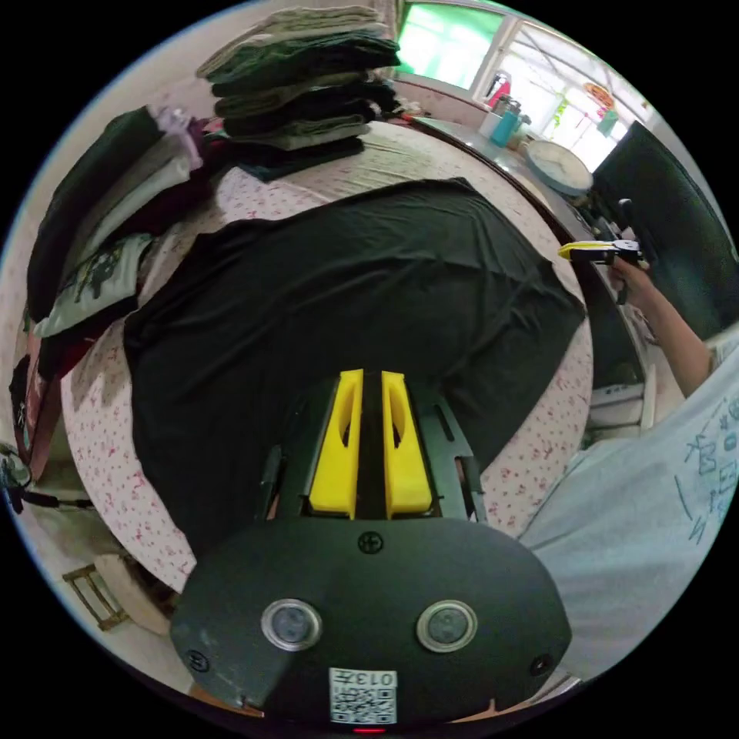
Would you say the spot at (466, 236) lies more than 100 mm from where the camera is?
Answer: Yes
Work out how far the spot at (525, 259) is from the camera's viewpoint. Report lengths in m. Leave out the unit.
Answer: 0.324
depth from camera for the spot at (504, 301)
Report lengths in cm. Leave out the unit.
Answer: 28.5
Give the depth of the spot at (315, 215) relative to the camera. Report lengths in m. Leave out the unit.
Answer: 0.275
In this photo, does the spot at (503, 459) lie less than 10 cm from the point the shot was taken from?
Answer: No
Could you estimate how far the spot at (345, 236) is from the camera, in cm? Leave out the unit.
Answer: 27.2
